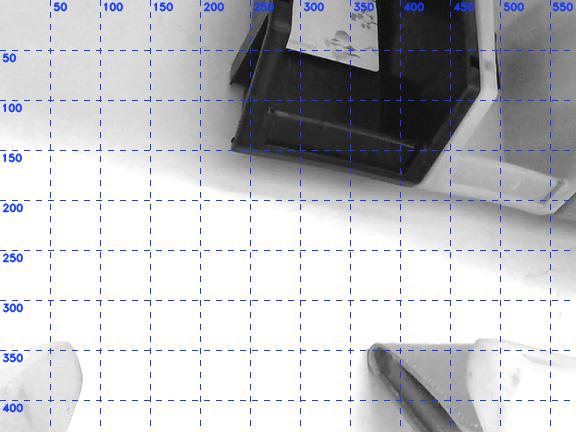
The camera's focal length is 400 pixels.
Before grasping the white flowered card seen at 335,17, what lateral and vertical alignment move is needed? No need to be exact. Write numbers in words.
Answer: right four centimetres / up eight centimetres
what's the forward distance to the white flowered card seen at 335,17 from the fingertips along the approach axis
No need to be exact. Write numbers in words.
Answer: twenty-three centimetres
